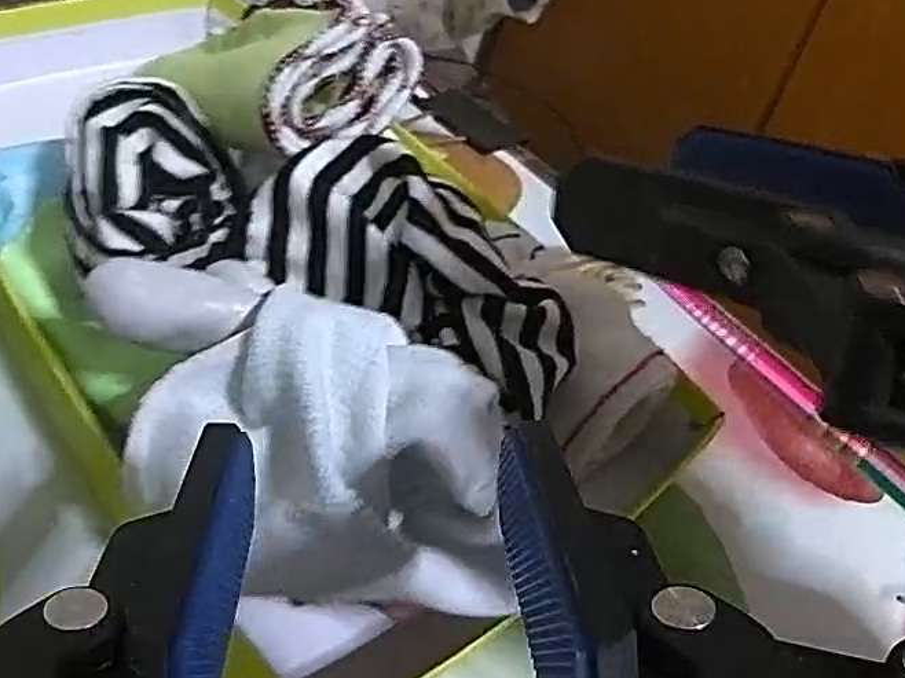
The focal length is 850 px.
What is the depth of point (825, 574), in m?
0.23
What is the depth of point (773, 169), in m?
0.18
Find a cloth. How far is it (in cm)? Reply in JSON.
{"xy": [376, 438], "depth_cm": 14.6}
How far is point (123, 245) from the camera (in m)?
0.19
